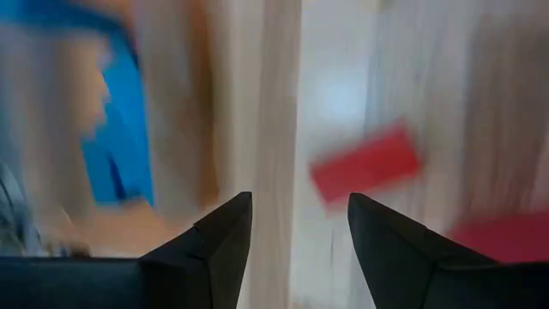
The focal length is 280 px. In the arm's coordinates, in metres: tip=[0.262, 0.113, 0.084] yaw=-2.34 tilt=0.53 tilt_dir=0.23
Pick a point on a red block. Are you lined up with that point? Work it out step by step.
Red block: pixel (366, 163)
Spot straight below the gripper: (340, 182)
Error right in the image ≈ 0.014 m
Error up in the image ≈ 0.011 m
Image right, in the arm's axes = (cos(yaw), sin(yaw)) = (cos(-2.34), sin(-2.34)) = (-0.696, -0.718)
Image up, in the arm's axes = (-sin(yaw), cos(yaw)) = (0.718, -0.696)
Move = error right × image right + error up × image up = 0.014 × (-0.696, -0.718) + 0.011 × (0.718, -0.696) = (-0.002, -0.018) m
New position = tip + move = (0.262, 0.113) + (-0.002, -0.018) = (0.260, 0.095) m
Distance to move = √((-0.002)² + (-0.018)²) = 0.018 m
Lined up (within 0.02 m)? 0.018 < 0.02, so yes
